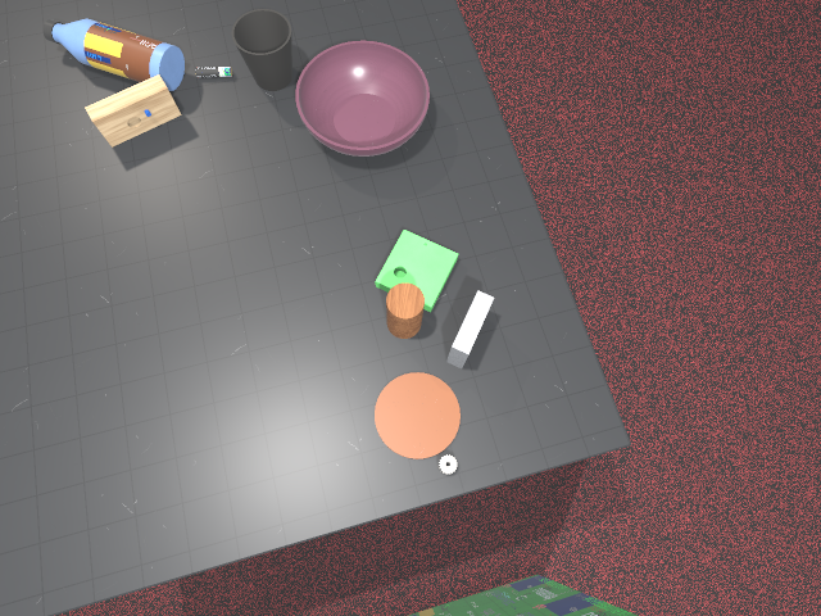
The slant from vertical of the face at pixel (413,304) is 89°.
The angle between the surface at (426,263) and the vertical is 90°.
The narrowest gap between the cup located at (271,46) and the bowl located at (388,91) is 3 cm.
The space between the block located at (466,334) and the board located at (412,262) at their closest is 4 cm.
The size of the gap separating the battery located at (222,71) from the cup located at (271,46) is 3 cm.
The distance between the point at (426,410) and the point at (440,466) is 7 cm.
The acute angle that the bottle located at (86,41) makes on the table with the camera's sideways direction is 19°.
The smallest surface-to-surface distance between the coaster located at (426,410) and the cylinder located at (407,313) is 5 cm.
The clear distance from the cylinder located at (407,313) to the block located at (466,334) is 5 cm.
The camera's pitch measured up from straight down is 20°.
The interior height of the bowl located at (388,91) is 5 cm.
